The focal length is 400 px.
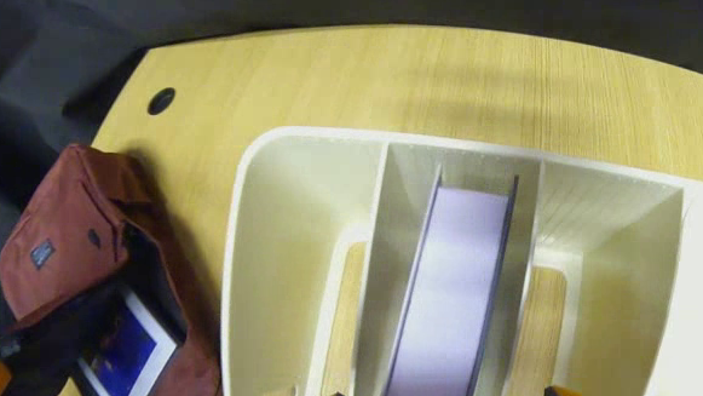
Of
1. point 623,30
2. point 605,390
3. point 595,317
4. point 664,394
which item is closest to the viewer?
point 664,394

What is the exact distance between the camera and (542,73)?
0.372m

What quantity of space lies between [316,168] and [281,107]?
226mm

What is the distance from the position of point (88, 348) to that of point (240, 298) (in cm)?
31.2

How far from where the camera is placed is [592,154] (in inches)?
13.04

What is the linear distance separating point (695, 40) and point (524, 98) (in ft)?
0.688

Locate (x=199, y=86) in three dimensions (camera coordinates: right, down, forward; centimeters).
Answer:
(-20.4, -17.3, 48.6)

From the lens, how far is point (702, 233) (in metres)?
0.150

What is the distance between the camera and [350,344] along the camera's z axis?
1.047 feet

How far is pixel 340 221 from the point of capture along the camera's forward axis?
0.329m

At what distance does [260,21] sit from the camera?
45.2 centimetres

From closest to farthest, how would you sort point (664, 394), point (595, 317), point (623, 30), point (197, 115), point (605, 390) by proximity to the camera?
point (664, 394) < point (605, 390) < point (595, 317) < point (623, 30) < point (197, 115)

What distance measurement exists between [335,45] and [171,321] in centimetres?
37.7

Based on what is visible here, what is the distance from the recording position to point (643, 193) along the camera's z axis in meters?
0.172

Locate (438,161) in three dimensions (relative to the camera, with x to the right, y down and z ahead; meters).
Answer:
(0.041, -0.021, 0.186)

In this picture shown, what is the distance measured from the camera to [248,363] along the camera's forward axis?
227 mm

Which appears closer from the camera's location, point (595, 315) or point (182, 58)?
point (595, 315)

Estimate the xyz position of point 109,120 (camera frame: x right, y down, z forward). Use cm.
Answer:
(-37.9, -15.5, 52.8)

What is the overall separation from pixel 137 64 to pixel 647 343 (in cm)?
73.9

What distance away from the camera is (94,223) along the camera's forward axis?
351mm

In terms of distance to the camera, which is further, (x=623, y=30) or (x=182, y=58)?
(x=182, y=58)

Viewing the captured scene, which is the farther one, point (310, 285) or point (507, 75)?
point (507, 75)

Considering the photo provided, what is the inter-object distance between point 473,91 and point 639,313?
28.6 cm
